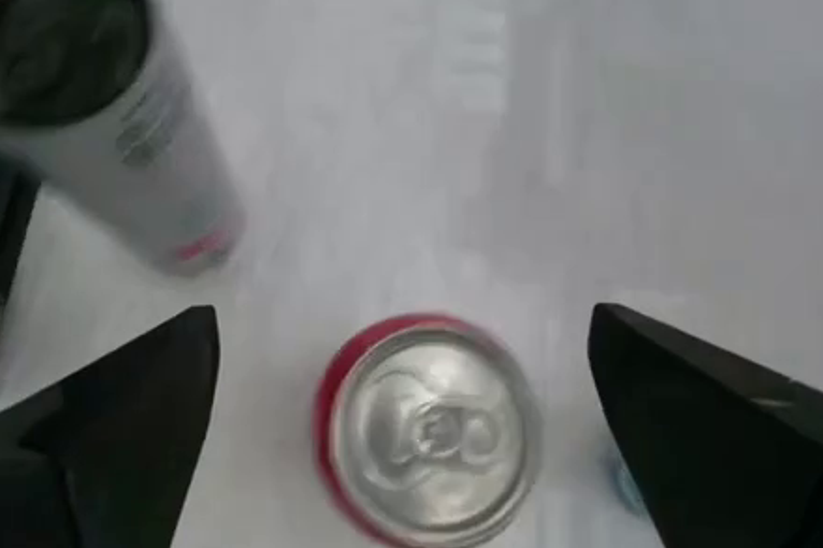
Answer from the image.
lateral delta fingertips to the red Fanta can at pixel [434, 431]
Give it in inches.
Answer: 0.4 inches to the right
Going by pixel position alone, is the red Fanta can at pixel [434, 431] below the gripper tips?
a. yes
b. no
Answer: a
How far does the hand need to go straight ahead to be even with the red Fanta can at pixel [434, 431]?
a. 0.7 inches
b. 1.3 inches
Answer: b
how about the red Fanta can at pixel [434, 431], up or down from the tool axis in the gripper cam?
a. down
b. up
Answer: a
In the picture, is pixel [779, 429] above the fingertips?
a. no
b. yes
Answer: a
